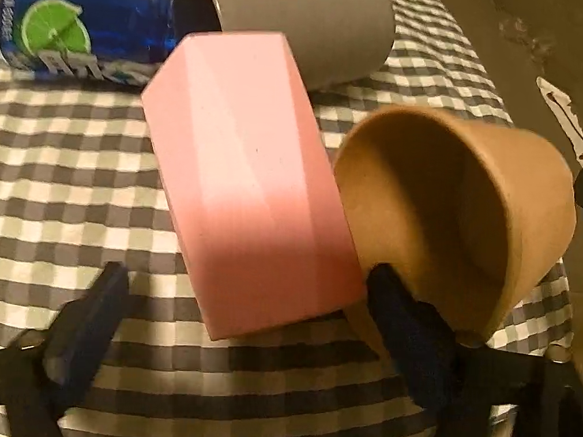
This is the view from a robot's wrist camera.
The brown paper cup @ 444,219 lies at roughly 15.3 cm from the camera.
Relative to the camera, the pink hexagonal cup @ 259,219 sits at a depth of 10.0 cm.
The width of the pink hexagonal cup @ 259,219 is 5.1 cm.
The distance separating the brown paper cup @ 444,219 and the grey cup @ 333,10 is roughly 11.1 cm.
